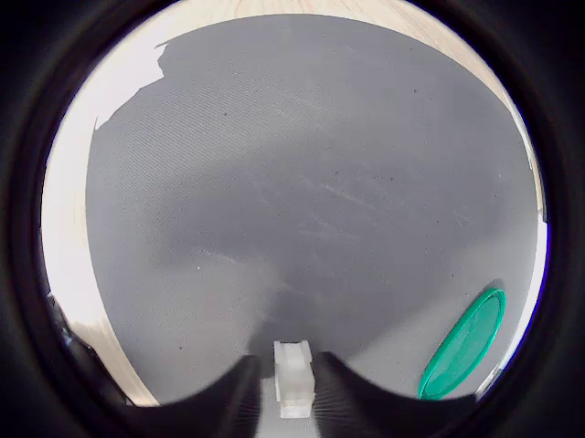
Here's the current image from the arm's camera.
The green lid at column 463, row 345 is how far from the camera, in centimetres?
From the lens, the green lid at column 463, row 345 is about 9.5 cm away.

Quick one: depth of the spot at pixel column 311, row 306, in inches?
The distance between the lens and the spot at pixel column 311, row 306 is 3.2 in.

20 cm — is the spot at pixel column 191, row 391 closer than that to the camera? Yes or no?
yes

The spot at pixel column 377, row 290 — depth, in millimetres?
Looking through the camera, the spot at pixel column 377, row 290 is about 85 mm away.

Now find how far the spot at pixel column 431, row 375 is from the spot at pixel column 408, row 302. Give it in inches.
distance from the spot at pixel column 408, row 302 to the spot at pixel column 431, row 375 is roughly 2.6 in

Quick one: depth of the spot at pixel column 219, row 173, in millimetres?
Looking through the camera, the spot at pixel column 219, row 173 is about 75 mm away.

